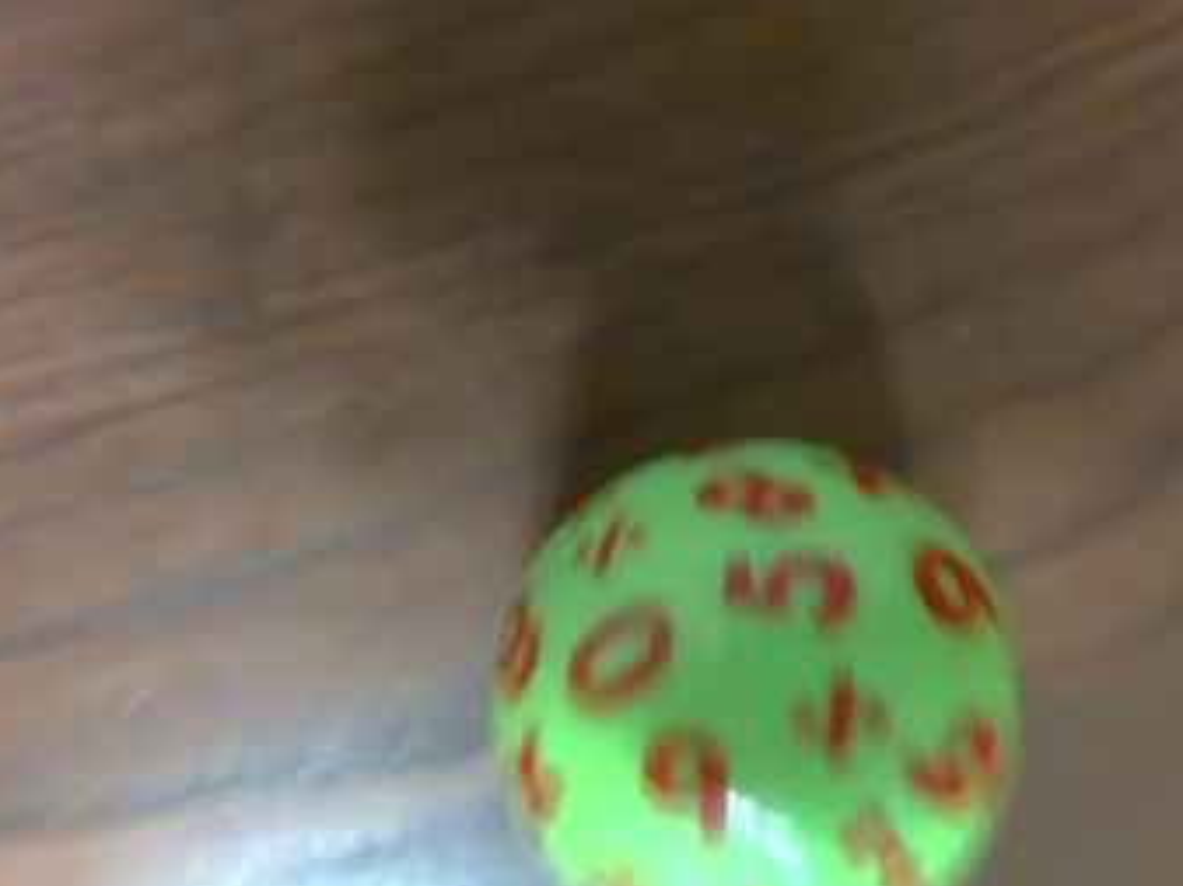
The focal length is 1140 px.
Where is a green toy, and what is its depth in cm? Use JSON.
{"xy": [754, 670], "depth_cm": 11.7}
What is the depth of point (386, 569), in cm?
17.5
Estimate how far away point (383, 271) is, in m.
0.168
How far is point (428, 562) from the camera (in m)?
0.175
